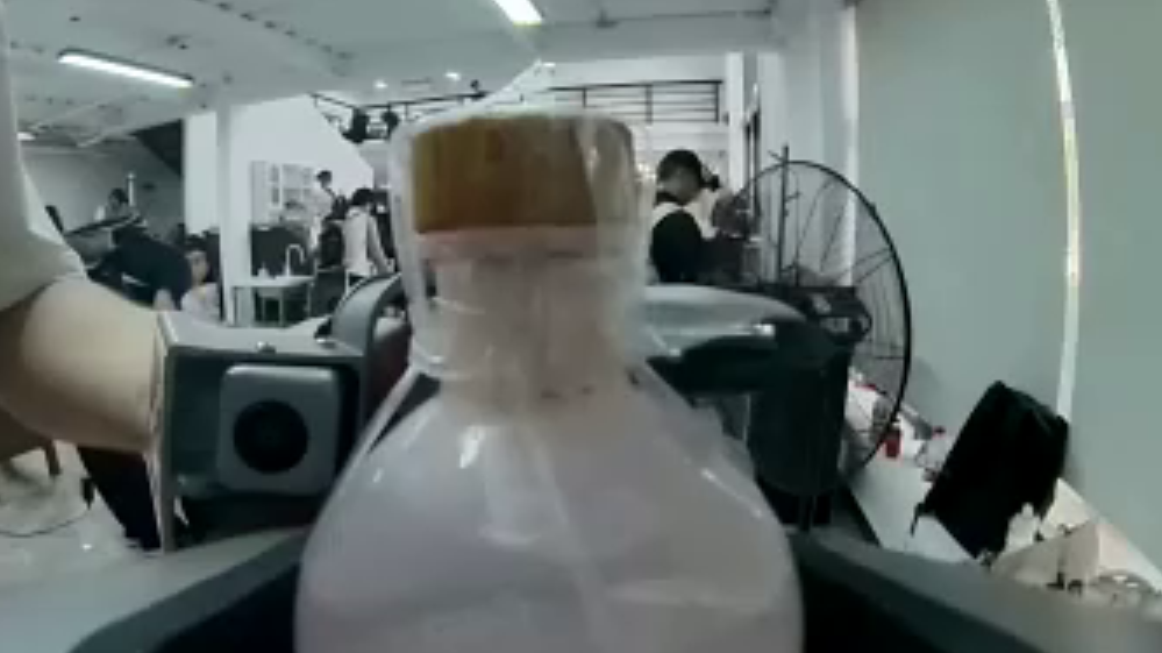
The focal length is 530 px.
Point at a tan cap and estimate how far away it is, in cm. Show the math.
Location: (504, 165)
Edge pixels: (521, 115), (526, 226)
Size in the image = √((526 − 521)² + (226 − 115)²) = 111 px
Actual size ≈ 1.8 cm
Distance = focal length × actual size / size in the image = 530 × 1.8 / 111 = 8.6 cm
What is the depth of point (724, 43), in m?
3.880
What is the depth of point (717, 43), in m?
3.888
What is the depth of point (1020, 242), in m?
1.342
